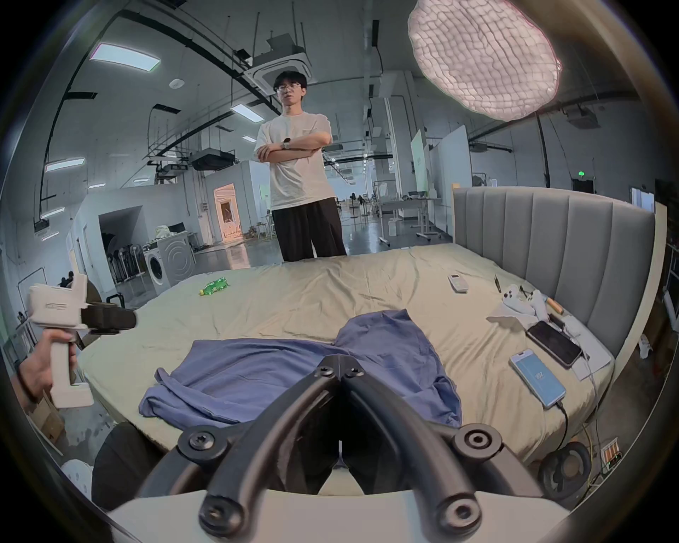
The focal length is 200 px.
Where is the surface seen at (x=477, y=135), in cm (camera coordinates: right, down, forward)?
(516.2, -508.2, 516.1)

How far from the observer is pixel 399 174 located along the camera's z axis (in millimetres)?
5339

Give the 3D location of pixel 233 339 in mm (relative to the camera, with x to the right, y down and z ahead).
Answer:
(-306, 195, 506)

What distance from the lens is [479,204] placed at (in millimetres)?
794

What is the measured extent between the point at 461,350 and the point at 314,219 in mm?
955

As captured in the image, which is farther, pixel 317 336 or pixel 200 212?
pixel 200 212

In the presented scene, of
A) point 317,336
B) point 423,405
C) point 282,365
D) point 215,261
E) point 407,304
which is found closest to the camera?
point 423,405

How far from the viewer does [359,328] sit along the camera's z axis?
489mm

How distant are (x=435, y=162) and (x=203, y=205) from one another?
7.942 m

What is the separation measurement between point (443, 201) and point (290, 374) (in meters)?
3.956

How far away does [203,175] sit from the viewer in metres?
6.293

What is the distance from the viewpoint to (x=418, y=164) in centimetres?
379.7

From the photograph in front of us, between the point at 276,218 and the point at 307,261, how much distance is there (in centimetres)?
31.8

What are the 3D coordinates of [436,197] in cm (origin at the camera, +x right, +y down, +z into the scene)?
(185.9, -143.1, 340.0)

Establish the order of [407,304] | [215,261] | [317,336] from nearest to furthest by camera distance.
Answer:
1. [317,336]
2. [407,304]
3. [215,261]

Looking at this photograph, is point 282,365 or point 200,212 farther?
point 200,212

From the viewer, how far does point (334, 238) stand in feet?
3.798

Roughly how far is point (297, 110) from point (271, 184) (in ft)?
1.675

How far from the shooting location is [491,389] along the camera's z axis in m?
0.256

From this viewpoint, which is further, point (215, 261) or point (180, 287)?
point (215, 261)

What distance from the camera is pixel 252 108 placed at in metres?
3.400

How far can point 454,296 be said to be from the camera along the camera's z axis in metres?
0.588

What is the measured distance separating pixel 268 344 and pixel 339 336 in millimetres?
185
